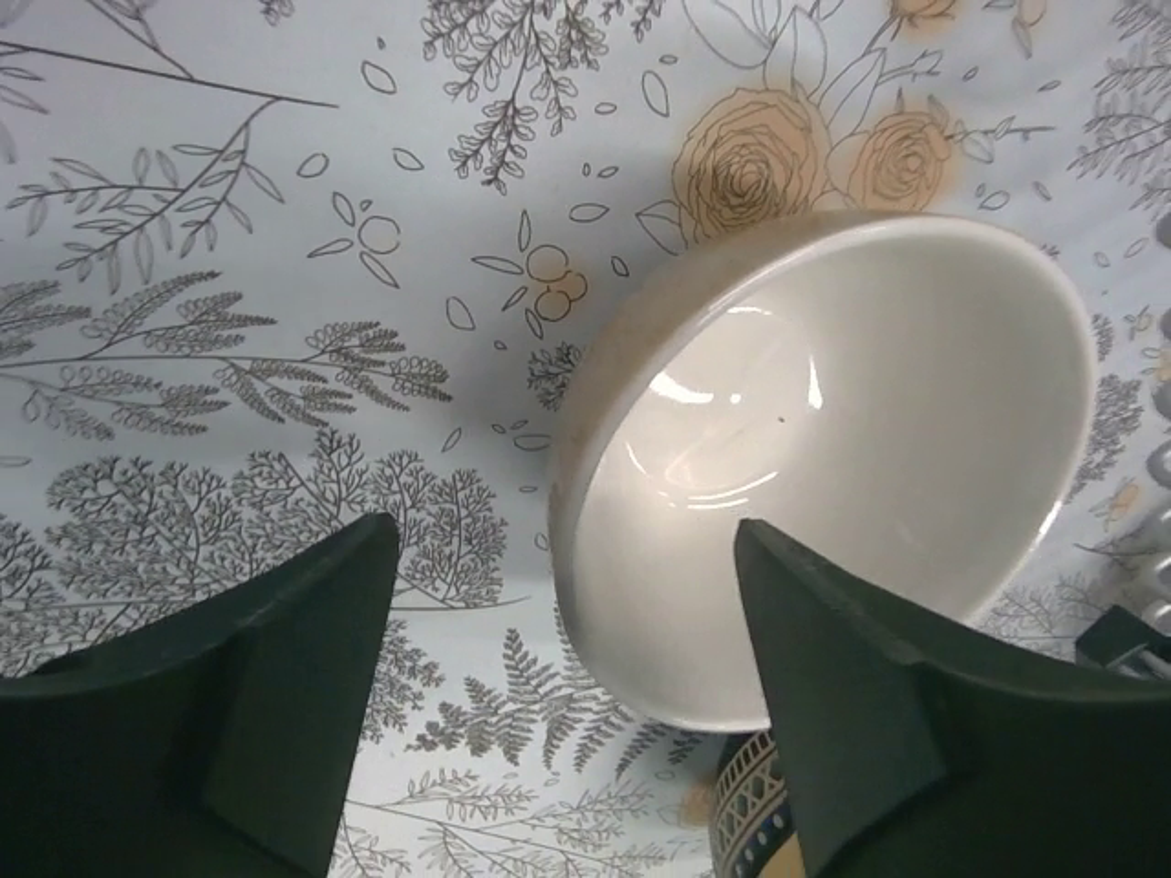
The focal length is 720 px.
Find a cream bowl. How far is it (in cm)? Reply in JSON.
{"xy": [868, 383], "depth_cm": 17.8}
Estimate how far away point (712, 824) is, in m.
0.231
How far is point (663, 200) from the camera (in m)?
0.161
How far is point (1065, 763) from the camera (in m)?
0.052
